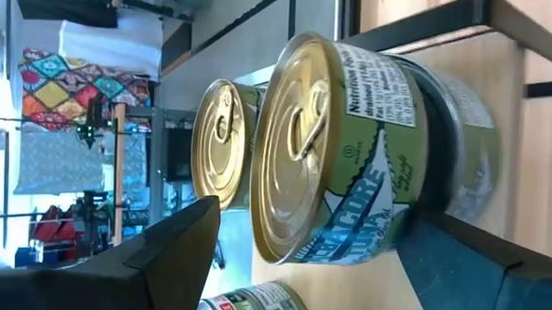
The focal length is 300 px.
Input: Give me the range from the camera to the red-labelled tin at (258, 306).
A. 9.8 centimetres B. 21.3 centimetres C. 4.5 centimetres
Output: B
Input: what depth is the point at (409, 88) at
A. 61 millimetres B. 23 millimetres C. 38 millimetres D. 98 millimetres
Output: D
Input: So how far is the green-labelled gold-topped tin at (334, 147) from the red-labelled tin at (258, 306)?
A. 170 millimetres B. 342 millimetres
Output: A
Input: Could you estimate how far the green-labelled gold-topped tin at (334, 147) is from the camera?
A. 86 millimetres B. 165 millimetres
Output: A
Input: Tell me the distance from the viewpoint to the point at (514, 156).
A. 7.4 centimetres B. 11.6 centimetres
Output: B
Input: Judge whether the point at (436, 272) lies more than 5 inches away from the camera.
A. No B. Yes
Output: A
